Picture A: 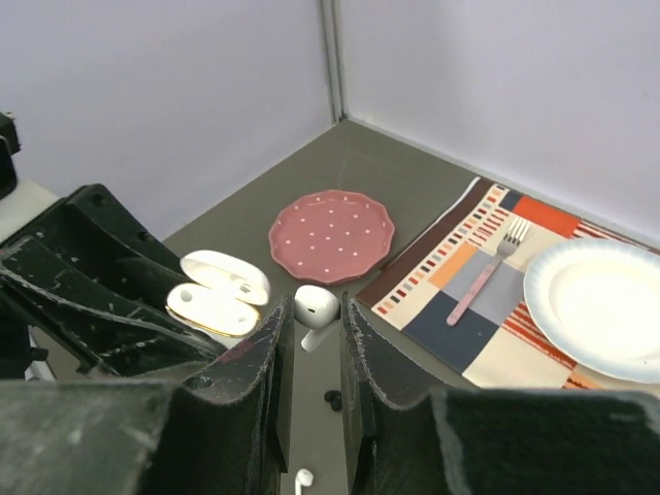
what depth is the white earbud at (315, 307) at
14.1 centimeters.

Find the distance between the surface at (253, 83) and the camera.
74.3 centimeters.

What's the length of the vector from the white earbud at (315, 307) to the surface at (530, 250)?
54.3 centimeters.

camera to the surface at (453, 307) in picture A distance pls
54.6 centimeters.

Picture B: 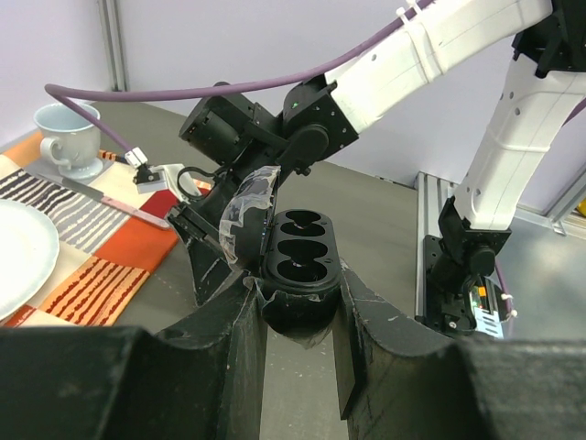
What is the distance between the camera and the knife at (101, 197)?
54.7 centimeters.

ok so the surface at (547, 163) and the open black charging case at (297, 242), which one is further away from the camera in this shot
The surface at (547, 163).

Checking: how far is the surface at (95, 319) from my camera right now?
40.6 centimeters.

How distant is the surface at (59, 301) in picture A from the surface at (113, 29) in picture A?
50.2 centimeters.

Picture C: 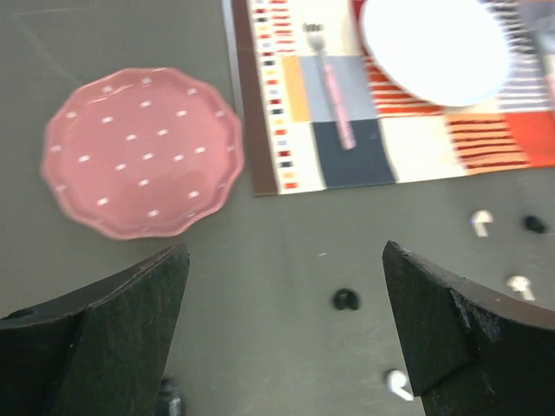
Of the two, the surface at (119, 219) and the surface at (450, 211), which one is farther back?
The surface at (450, 211).

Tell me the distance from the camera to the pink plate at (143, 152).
36.1 centimeters.

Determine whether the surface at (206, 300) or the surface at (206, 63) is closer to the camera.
The surface at (206, 300).

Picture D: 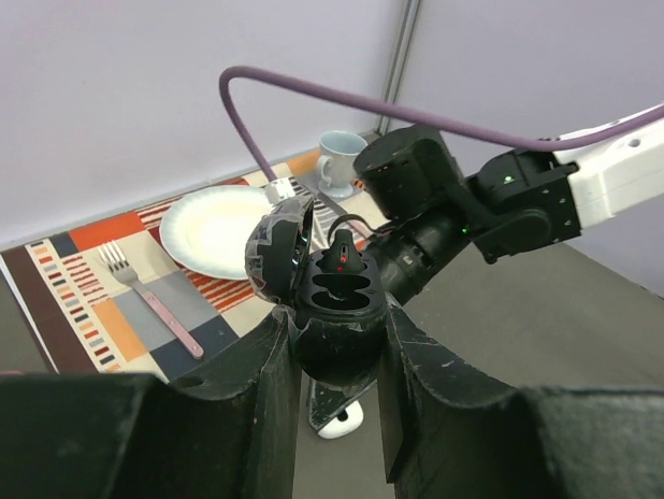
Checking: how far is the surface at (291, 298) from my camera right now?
10.6 centimeters.

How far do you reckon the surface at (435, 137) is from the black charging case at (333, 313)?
23.4 centimeters.

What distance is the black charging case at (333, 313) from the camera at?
10.5 centimeters.

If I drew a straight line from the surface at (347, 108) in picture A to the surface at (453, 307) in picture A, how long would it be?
56.2 centimeters.

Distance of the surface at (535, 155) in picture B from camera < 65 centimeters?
Yes.

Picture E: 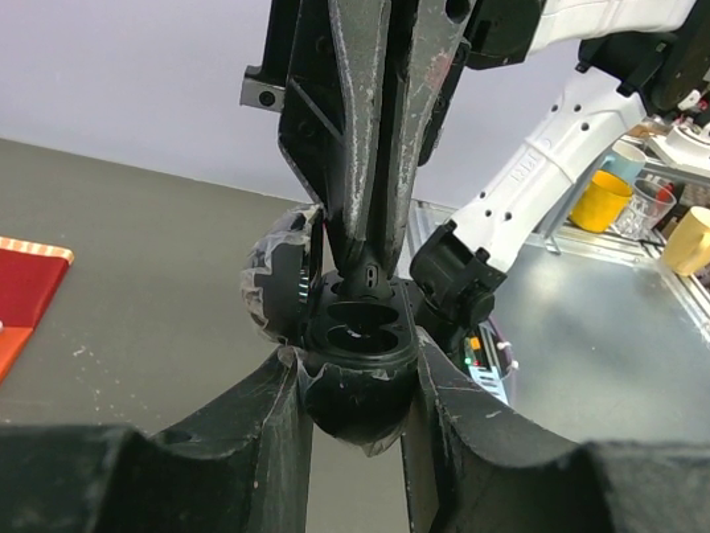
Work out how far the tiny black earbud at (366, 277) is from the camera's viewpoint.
13.5 centimeters.

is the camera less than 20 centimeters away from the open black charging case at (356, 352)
Yes.

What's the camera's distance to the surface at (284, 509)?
8.2 centimeters.

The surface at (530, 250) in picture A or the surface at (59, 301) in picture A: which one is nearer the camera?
The surface at (59, 301) in picture A.

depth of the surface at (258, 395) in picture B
10.1 centimeters.

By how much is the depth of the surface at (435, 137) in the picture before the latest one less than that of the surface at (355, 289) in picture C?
5.8 centimeters.

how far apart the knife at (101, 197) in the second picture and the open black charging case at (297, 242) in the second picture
52.0 centimeters.

